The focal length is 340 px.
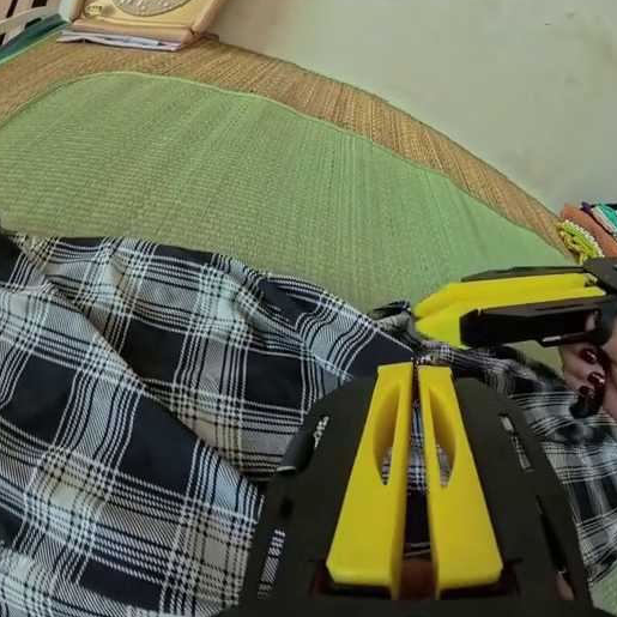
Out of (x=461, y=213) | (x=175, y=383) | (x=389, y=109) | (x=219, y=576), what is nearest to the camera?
(x=219, y=576)

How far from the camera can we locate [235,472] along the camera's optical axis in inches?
5.98

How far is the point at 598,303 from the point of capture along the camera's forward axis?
13.4cm

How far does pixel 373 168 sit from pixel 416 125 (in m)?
0.366

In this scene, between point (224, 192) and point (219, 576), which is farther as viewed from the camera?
point (224, 192)

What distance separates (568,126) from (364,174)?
724 mm

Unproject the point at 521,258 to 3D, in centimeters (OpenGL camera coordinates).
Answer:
(36.0, 10.3, -51.0)

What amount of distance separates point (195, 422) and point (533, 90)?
3.234ft

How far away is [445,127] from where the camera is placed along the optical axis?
2.522 feet

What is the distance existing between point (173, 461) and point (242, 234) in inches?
7.80

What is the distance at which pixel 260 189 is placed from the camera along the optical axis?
34.6 cm

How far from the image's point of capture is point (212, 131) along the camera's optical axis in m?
0.390

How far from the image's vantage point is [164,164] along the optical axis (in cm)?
32.2

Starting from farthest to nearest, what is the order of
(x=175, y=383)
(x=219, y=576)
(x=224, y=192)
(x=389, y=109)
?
(x=389, y=109)
(x=224, y=192)
(x=175, y=383)
(x=219, y=576)

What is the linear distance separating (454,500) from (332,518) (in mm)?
28

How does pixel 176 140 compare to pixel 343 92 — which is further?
pixel 343 92

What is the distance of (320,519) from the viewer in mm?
66

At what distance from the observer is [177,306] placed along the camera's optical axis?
21.3cm

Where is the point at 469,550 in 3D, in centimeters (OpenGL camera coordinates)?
(3.0, -4.8, -5.0)

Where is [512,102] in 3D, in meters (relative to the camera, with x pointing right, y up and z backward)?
(0.459, 0.559, -0.686)

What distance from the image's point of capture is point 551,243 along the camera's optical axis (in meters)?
0.671

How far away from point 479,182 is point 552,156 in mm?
350

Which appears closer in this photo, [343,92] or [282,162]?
[282,162]
